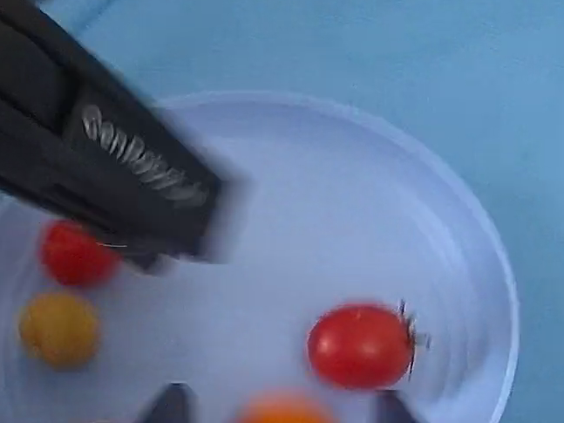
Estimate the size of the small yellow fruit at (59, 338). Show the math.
True size ≈ 2.6 cm
Edge pixels: (59, 292), (59, 368)
Apparent size = 368 − 292 = 76 px
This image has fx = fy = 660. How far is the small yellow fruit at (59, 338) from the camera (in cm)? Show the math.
Depth = focal length × true size ÷ apparent size = 660 × 2.6 ÷ 76 = 22.6 cm
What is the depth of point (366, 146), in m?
0.260
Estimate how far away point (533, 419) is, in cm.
20.7
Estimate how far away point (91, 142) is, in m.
0.112
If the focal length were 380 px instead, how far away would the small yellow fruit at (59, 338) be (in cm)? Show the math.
Depth = focal length × true size ÷ apparent size = 380 × 2.6 ÷ 76 = 13.0 cm
